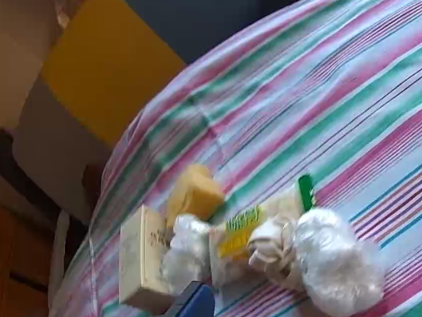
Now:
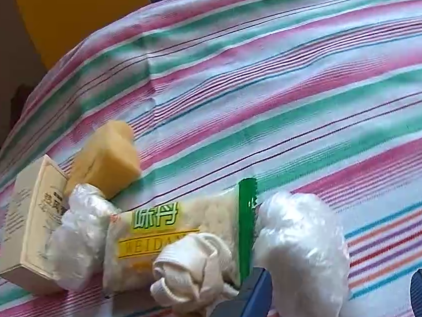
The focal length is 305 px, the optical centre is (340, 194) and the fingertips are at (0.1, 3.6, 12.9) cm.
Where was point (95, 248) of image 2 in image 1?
[201, 258]
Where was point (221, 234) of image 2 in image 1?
[292, 216]
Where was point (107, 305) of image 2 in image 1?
[218, 298]
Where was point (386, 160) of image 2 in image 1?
[400, 133]
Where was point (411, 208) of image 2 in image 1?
out of view
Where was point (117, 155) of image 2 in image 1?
[203, 189]
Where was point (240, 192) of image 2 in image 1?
[300, 186]
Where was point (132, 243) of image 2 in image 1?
[230, 243]
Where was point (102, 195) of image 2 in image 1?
[199, 219]
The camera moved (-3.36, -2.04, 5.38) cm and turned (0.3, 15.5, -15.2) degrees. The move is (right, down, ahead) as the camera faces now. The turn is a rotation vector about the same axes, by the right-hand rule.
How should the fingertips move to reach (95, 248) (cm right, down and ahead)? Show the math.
Same point in image 1: (201, 258)
Lens distortion: too large to triangulate
Estimated depth ≈ 14.9 cm
Right of the camera ≈ -15.9 cm
Down from the camera ≈ 3.5 cm
Offset = (right, down, depth) − fingertips = (-15.9, 3.5, 14.9) − (0.1, 3.6, 12.9) = (-16.0, -0.1, 2.0) cm
Between the fingers? no
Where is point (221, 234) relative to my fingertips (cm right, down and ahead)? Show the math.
Same point in image 1: (292, 216)
Lens distortion: small
Without the rotation = (292, 216) rotated by (-0.3, -15.5, 15.2) degrees = (197, 193)
Parallax in y = 193 − 234 = -41 px
Pixels from centre = 193 − 194 = -1 px
Depth = (focal length × move down − pixels from centre × move ahead) / parallax = (305 × (-2.04) − (-1) × 5.38) / (-41) = (-622.2 − (-5.38)) / (-41) = -616.82 / (-41) = 15.0 cm
Right of the camera ≈ -6.2 cm
Down from the camera ≈ 2.1 cm
Offset = (right, down, depth) − fingertips = (-6.2, 2.1, 15.0) − (0.1, 3.6, 12.9) = (-6.3, -1.5, 2.1) cm
Between the fingers? no
